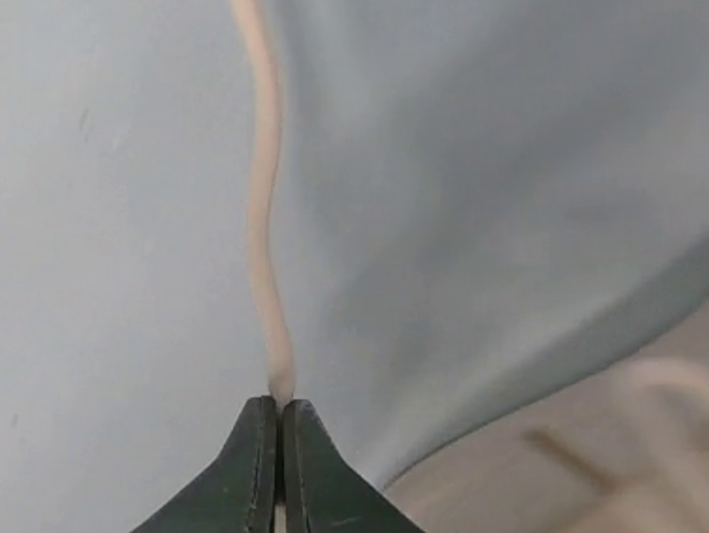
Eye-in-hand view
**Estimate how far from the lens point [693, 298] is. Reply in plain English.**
Roughly 19.0 cm from the viewpoint.

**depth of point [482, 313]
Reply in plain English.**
The camera is 19.1 cm from point [482, 313].

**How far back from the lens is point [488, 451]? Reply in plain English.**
19.5 cm, roughly.

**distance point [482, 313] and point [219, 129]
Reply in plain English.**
About 8.0 cm, straight-line.

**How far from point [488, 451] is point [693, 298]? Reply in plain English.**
They're about 6.3 cm apart.

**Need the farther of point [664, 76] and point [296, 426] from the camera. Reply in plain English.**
Probably point [664, 76].

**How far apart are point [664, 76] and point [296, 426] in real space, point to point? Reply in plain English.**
Roughly 11.8 cm in a straight line.

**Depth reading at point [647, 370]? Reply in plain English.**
That's 19.0 cm.

